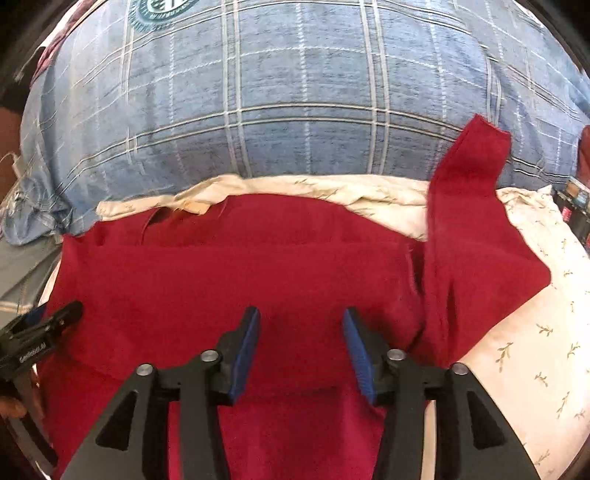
**Where in the image do you see any garment, and how far from the camera (in centimetres)?**
[295, 92], 19.2 cm

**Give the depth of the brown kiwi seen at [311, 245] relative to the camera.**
not in the image

**How far is pixel [351, 300] from me, looking through this camera?**
about 13.3 cm

